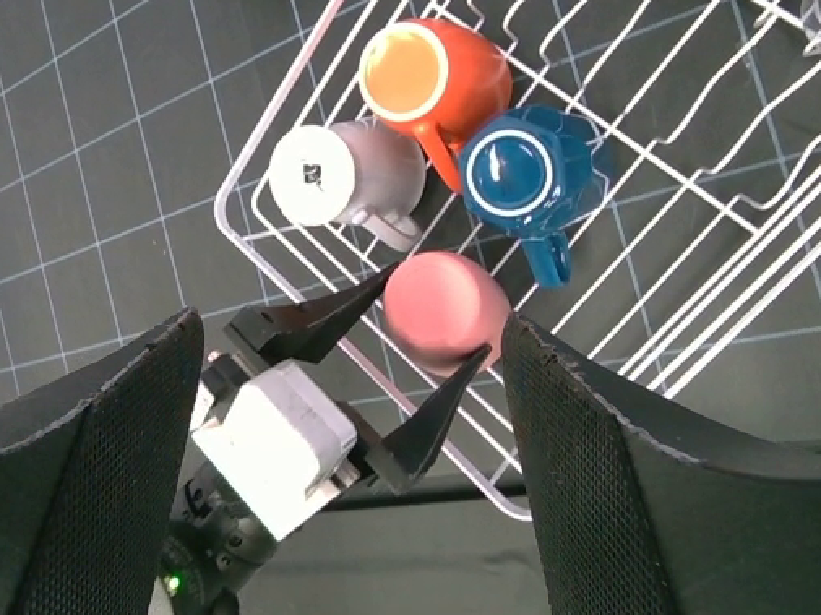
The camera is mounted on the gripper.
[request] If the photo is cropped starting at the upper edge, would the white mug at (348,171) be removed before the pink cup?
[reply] yes
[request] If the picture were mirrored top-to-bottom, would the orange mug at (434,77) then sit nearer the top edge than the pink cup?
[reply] no
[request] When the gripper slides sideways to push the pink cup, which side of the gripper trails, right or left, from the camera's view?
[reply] left
